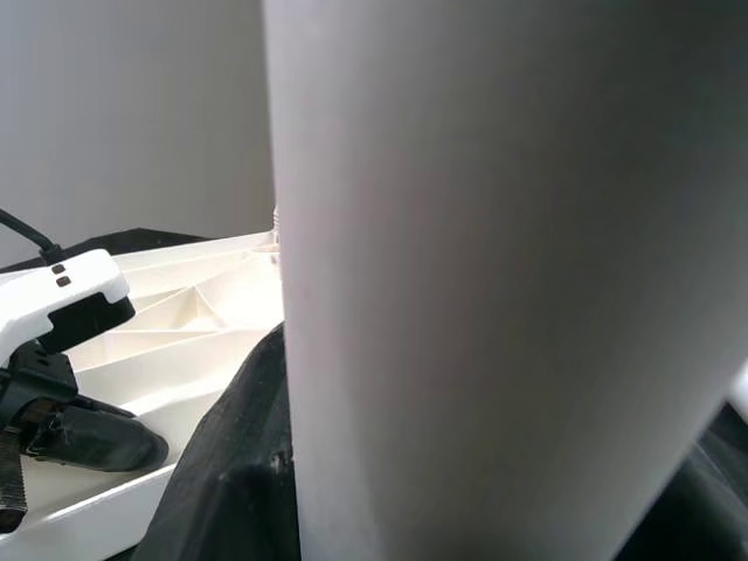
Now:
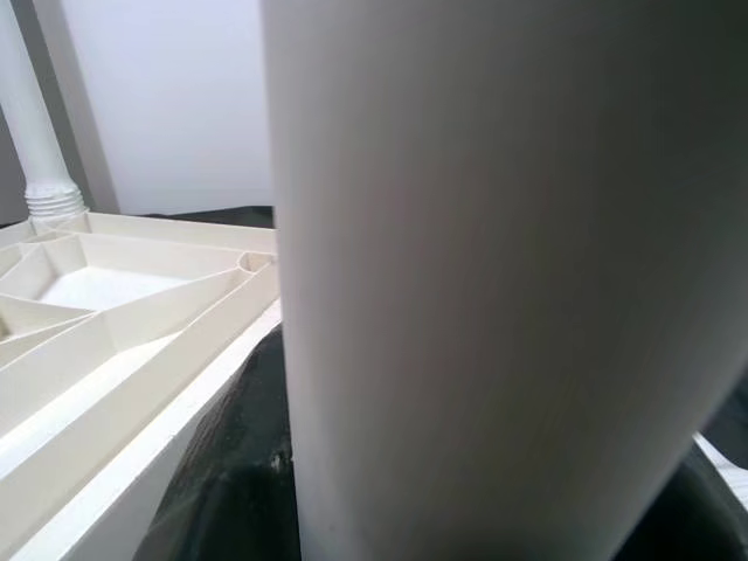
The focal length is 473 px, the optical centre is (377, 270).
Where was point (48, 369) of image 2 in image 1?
hidden
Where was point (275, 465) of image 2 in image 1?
on the gripper
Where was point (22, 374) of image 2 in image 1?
hidden
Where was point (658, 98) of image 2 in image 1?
out of view
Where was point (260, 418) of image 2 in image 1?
on the gripper
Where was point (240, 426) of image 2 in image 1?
on the gripper
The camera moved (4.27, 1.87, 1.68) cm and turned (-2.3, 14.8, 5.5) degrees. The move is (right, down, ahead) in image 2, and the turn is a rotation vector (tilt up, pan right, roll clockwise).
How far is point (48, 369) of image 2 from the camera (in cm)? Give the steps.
Same point in image 1: hidden, so can't triangulate
Depth ~ 27.5 cm
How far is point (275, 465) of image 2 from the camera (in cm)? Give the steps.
Same point in image 1: it moves with the camera, so can't triangulate
Depth ~ 5.9 cm
